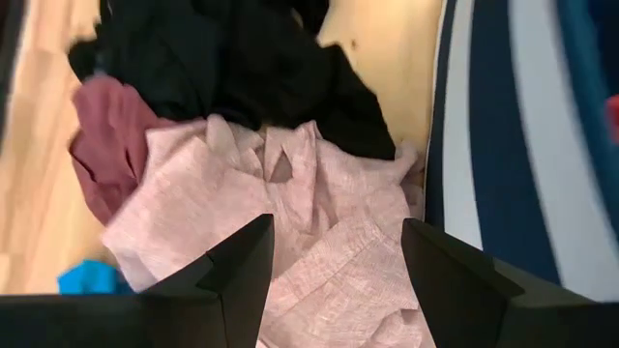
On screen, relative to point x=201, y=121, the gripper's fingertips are lower.
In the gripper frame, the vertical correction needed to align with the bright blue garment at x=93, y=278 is 14.2 cm down.
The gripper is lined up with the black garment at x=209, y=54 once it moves 10.7 cm left and 6.0 cm up.
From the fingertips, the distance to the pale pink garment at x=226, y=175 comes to 20.6 cm.
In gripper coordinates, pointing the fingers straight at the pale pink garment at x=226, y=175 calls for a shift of 9.0 cm left and 4.6 cm down.
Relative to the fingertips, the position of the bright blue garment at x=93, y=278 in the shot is lower.
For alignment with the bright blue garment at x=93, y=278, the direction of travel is left.
